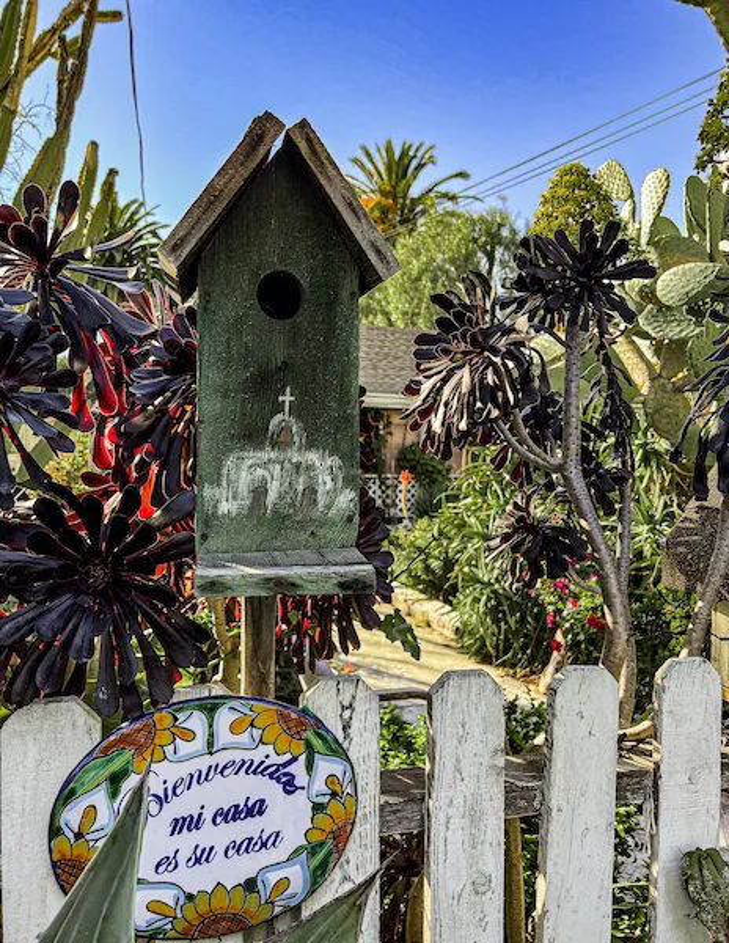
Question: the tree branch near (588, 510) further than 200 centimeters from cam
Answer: No

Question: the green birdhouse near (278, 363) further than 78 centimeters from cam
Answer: Yes

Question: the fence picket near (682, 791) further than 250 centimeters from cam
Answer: No

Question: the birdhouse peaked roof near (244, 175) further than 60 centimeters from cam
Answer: Yes

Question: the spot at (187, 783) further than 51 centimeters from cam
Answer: Yes

